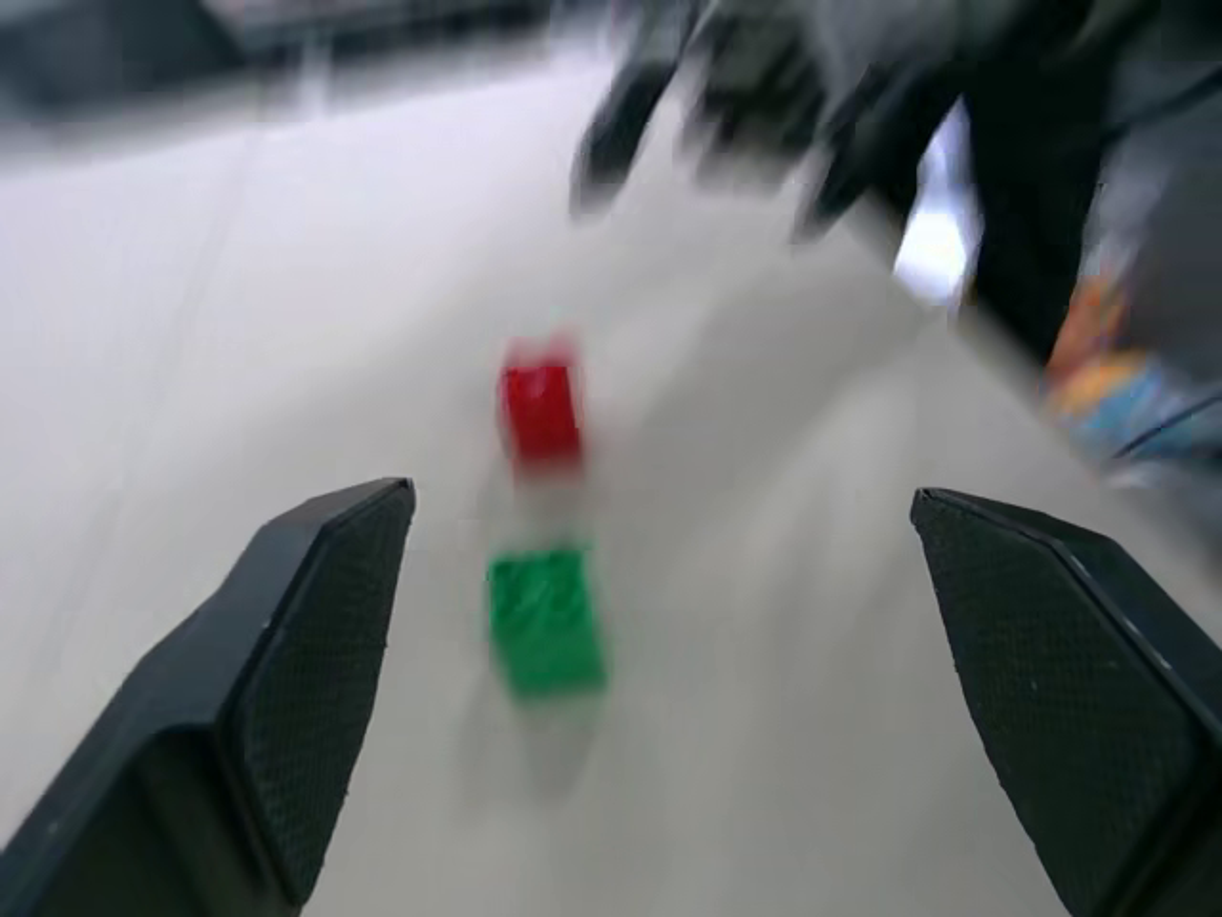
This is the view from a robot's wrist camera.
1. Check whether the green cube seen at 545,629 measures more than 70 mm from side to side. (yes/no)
No.
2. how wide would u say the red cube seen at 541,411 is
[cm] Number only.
3.1
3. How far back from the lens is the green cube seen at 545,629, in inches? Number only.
8.7
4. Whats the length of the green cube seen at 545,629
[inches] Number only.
1.8
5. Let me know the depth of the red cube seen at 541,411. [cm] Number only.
31.3
